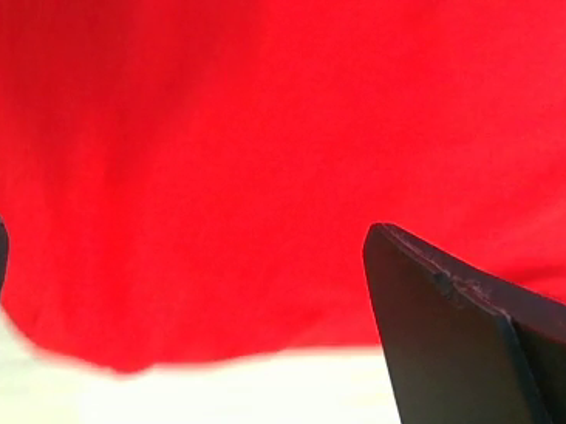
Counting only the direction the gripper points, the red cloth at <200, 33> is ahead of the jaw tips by 9.3 cm.
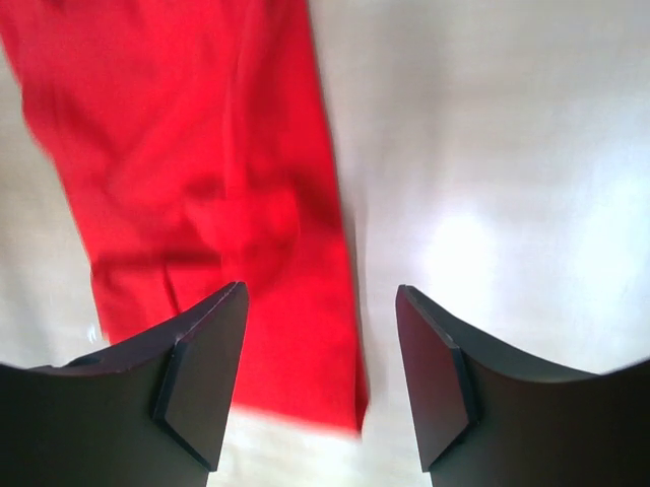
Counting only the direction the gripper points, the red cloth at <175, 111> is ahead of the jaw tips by 16.4 cm.
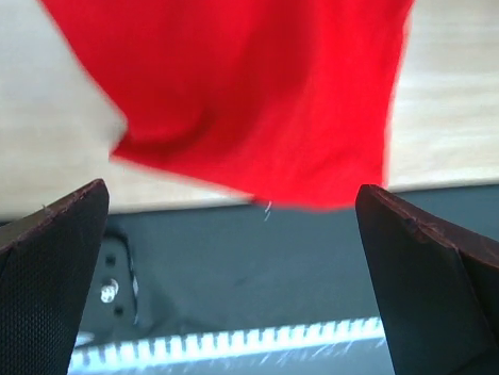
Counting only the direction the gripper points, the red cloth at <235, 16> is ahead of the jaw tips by 9.3 cm.
